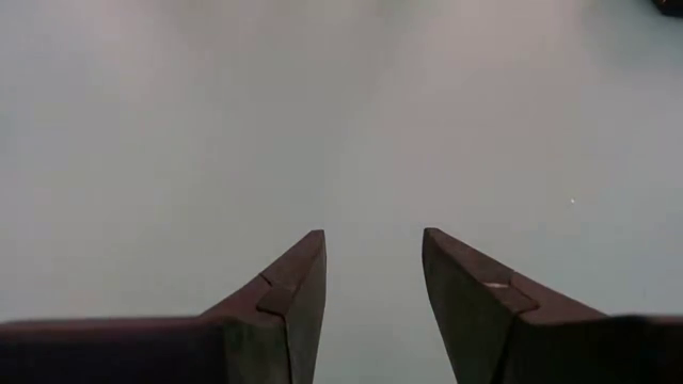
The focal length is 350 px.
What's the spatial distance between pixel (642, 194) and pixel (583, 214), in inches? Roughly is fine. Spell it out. Two inches.
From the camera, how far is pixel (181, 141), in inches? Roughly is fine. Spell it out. Eight inches.
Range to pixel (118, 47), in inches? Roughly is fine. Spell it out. Ten inches.
